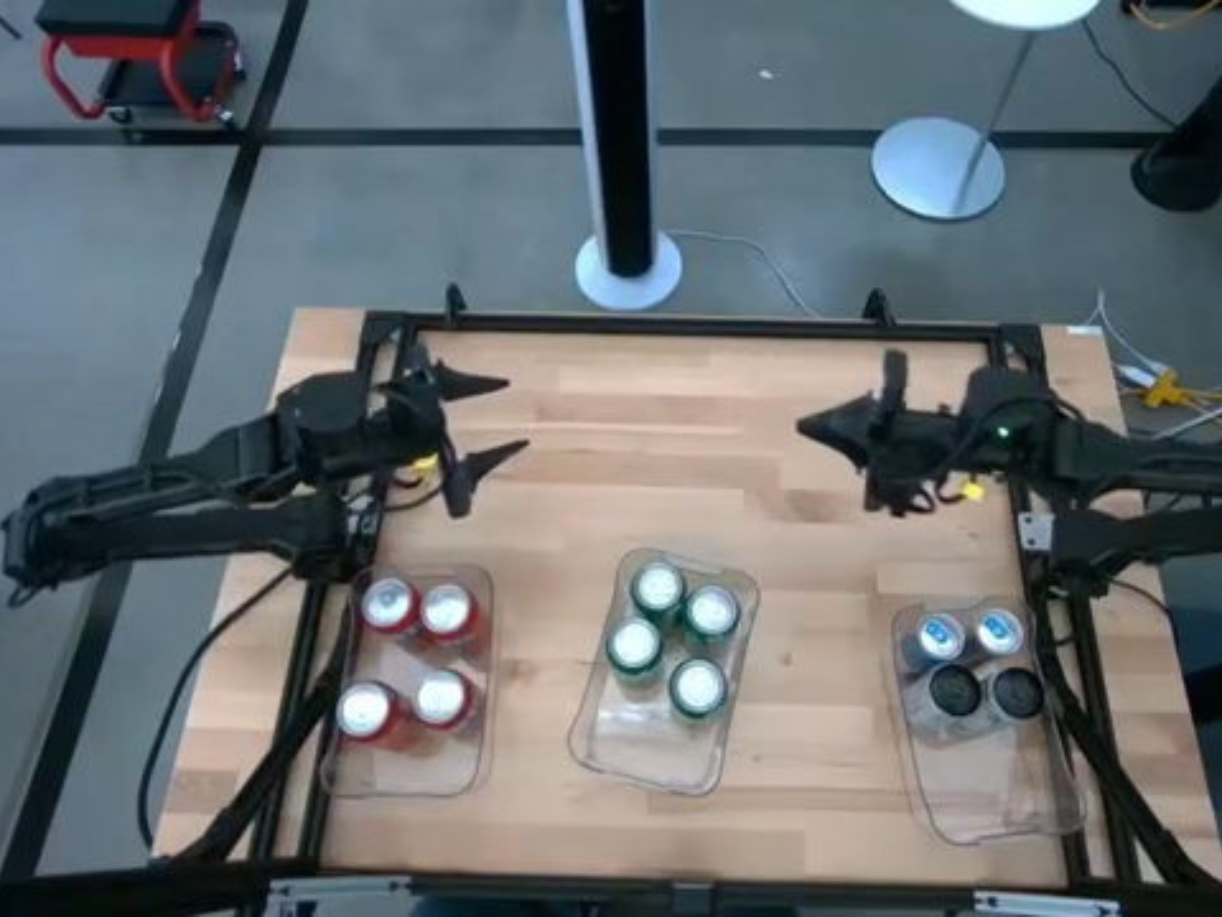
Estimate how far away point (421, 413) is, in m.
0.757
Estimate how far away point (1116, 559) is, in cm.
88.9
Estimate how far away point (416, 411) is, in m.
0.755
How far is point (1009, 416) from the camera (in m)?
0.692
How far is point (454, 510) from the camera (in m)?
0.799
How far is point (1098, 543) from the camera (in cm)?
89.3
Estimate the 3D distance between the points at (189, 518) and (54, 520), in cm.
13.9
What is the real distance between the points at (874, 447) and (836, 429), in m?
0.046
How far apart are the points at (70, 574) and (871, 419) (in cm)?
81.3
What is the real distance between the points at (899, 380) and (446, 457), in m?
0.447
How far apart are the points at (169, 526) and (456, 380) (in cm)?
34.4
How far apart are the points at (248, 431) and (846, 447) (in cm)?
57.7
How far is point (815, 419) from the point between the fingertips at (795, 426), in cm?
2.3
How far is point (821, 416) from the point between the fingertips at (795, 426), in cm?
2.8
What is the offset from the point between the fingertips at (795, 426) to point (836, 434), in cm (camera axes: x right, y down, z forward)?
3.8, 0.8, -2.1
